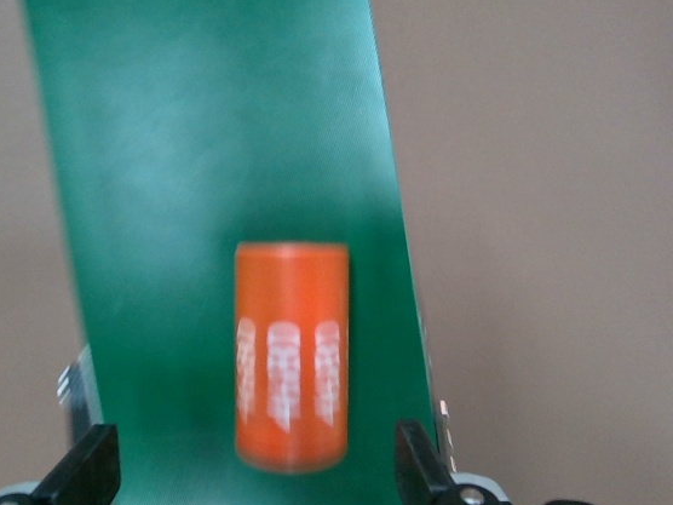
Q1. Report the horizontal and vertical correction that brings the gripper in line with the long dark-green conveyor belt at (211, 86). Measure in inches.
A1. Centering the claw on the long dark-green conveyor belt means moving it 0.9 in to the left and 5.1 in up.

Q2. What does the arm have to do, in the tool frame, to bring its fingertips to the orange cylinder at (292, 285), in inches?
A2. Using the gripper's own axes, the move from the fingertips to the orange cylinder at (292, 285) is 0.4 in to the right, 1.9 in up and 0.8 in forward.

